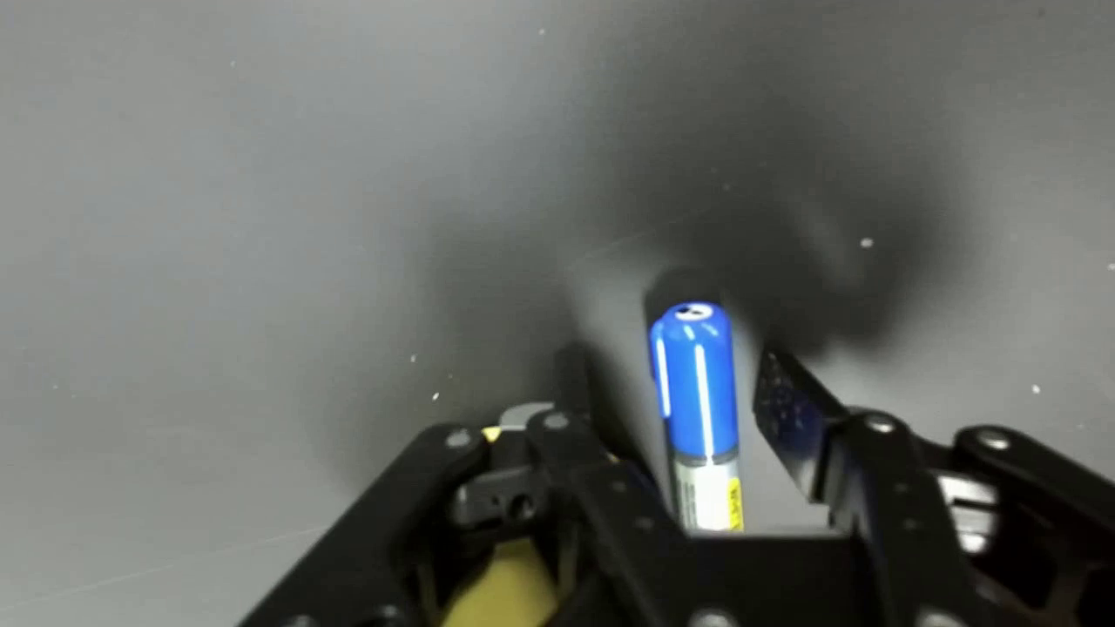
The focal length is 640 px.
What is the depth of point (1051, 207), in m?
0.151
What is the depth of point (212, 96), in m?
0.161
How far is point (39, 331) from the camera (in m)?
0.196
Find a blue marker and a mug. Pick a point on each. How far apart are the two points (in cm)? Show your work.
Blue marker: at (702, 384), depth: about 16.5 cm
Mug: at (507, 592), depth: about 11.6 cm
Offset in the image plane: about 5.7 cm
Depth offset = 16.5 - 11.6 = 4.9 cm
Straight-line distance = sqrt(offset in the image plane^2 + depth offset^2) = sqrt(5.7^2 + 4.9^2) = 7.5 cm
